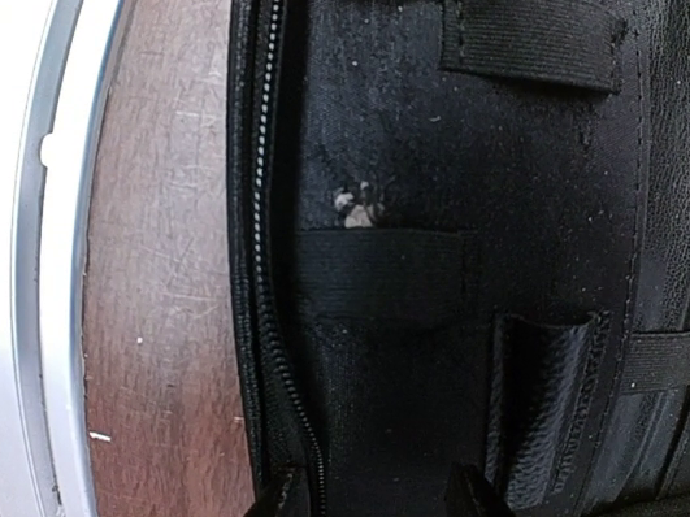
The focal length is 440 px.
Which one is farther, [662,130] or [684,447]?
[684,447]

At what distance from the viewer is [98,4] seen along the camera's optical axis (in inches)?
3.06

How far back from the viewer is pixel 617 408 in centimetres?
10.2

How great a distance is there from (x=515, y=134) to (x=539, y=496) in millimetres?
98

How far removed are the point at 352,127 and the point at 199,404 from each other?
0.071 meters

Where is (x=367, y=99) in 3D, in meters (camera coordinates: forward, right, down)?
(0.085, 0.004, -0.032)

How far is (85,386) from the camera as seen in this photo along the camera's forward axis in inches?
3.73

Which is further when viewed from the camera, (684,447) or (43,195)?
(684,447)

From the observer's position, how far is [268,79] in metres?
0.081

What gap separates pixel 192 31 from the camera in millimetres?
81

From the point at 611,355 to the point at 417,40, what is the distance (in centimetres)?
9.0

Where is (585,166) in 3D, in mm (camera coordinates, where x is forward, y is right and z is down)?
(89, 55, -21)

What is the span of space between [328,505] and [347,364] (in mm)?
43

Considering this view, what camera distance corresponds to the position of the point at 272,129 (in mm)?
83

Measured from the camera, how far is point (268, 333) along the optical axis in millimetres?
90

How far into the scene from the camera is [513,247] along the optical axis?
92 mm

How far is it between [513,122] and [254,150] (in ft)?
0.178

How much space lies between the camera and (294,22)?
0.262ft

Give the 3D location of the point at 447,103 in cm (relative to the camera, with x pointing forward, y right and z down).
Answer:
(8.5, 2.1, -3.2)

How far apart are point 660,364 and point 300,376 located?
0.099m
